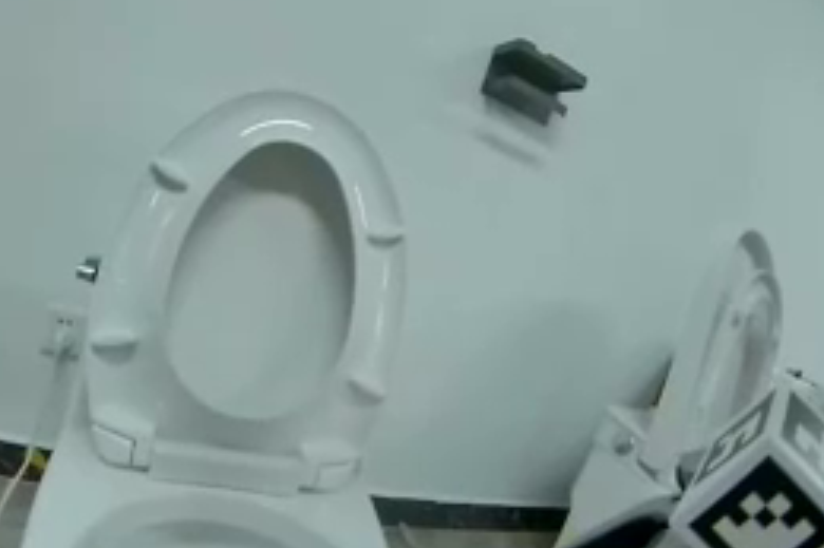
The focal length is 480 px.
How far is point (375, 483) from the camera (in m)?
1.119
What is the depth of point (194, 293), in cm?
54.0
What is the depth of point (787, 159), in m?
1.158
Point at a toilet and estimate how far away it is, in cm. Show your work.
Position in the image: (242, 337)
Edges: (83, 359), (389, 381)
Apparent size = √((389 - 83)² + (381 - 359)²) = 307 px
Physical size ≈ 35.0 cm
Distance = focal length · physical size / apparent size = 480 · 35.0 / 307 = 54.7 cm
